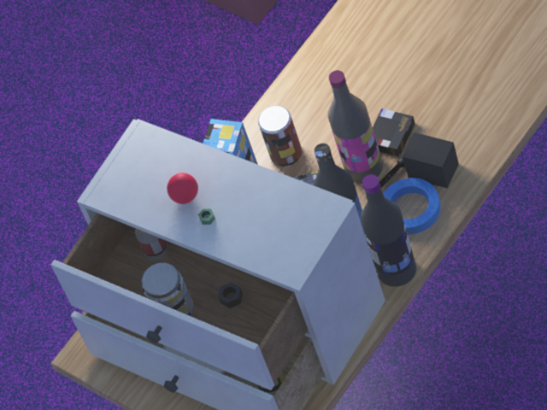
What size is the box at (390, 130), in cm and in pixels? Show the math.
Actual span ≈ 8.9 cm
Edge pixels: (381, 151), (399, 112)
Apparent span = √((399 - 381)² + (151 - 112)²) = 43 px
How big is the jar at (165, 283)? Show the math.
Actual span ≈ 9.0 cm
Edge pixels: (144, 275), (189, 293)
Apparent span = √((189 - 144)² + (293 - 275)²) = 48 px
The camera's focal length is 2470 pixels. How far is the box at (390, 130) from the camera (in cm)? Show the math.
Distance = focal length × actual span / apparent span = 2470 × 8.9 / 43 = 511.2 cm
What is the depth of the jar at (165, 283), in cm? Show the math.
Distance = focal length × actual span / apparent span = 2470 × 9.0 / 48 = 463.1 cm
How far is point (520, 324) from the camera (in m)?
5.36
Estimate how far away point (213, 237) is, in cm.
439.8
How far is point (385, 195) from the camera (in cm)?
475.4
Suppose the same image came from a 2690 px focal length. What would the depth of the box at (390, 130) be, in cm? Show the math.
Distance = focal length × actual span / apparent span = 2690 × 8.9 / 43 = 556.8 cm
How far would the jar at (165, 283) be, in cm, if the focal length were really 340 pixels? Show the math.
Distance = focal length × actual span / apparent span = 340 × 9.0 / 48 = 63.8 cm
